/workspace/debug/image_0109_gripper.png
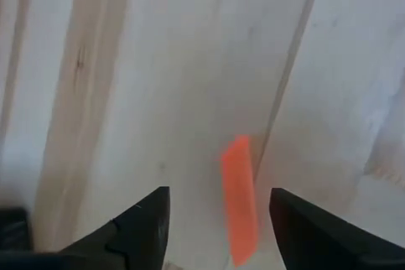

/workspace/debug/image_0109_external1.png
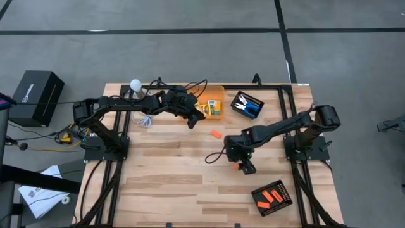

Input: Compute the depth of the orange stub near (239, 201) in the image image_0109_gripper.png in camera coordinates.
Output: 5.4 in
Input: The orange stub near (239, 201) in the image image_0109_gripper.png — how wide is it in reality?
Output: 0.6 in
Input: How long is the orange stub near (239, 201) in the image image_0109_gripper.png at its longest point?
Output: 2.4 in
